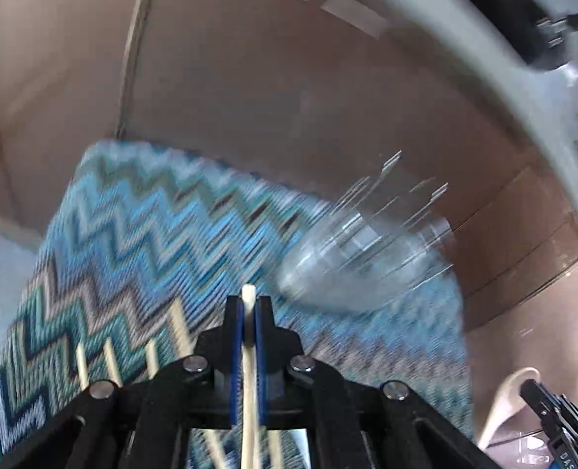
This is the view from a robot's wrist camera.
> Camera-to-spot at (206, 453) range?
19.9 centimetres
> Which is at less depth: the spot at (100, 213) or the spot at (239, 113)?
The spot at (100, 213)
> Find the real distance, not the image one, between the spot at (418, 382) and the spot at (206, 453).
28.1 centimetres
> What's the depth to the spot at (197, 300)?
27.6 centimetres
